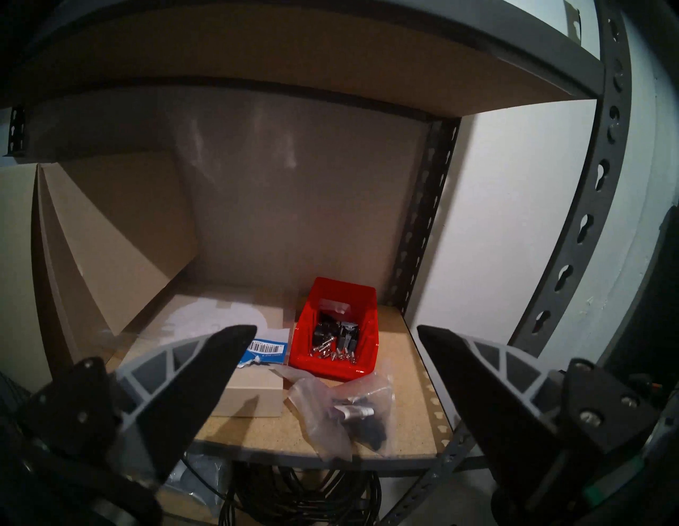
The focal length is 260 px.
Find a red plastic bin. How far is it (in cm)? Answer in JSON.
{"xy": [359, 296], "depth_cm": 43.7}
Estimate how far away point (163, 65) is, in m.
0.266
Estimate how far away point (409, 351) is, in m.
0.415
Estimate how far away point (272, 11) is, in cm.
13.3
